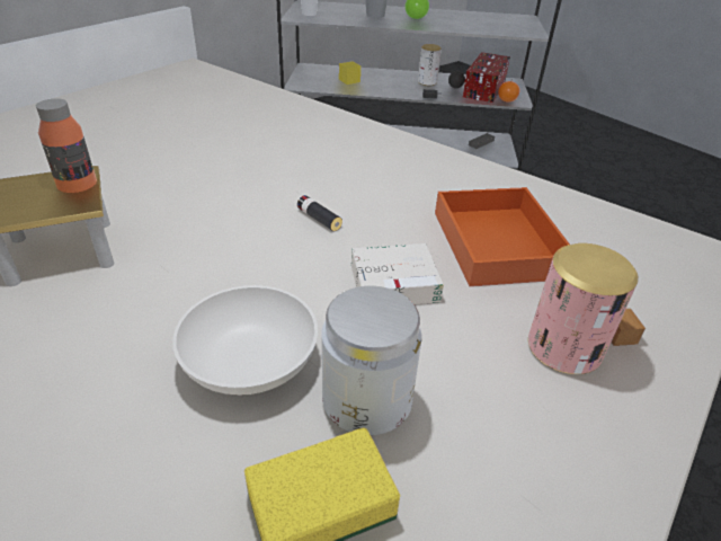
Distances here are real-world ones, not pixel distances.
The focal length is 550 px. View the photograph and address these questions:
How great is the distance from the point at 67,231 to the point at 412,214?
0.445 metres

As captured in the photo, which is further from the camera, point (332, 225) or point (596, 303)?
point (332, 225)

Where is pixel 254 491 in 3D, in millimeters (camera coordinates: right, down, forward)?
(-76, 159, 396)

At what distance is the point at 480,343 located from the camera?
1.861ft

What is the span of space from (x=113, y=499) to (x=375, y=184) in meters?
0.539

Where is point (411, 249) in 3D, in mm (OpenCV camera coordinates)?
(60, -24, 645)

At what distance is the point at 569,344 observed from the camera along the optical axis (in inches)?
20.18

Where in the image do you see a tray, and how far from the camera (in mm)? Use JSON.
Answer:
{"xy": [498, 234], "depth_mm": 718}

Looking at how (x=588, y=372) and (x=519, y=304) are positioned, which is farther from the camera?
(x=519, y=304)

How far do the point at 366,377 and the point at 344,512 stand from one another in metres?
0.096

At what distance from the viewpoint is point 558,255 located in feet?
1.661

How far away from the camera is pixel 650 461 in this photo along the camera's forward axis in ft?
1.528

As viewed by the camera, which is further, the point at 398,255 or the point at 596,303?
the point at 398,255

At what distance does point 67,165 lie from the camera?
0.599 metres

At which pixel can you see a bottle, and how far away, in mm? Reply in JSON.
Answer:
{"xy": [64, 147], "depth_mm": 587}

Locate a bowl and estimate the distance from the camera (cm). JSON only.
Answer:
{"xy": [246, 339], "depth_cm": 55.3}

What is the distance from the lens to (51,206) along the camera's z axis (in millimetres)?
595

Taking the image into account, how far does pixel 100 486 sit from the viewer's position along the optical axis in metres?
0.430

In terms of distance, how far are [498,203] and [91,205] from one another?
0.508 metres

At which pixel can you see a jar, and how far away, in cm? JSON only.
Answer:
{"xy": [370, 358], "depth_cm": 41.4}

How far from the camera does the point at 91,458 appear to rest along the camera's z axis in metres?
0.449
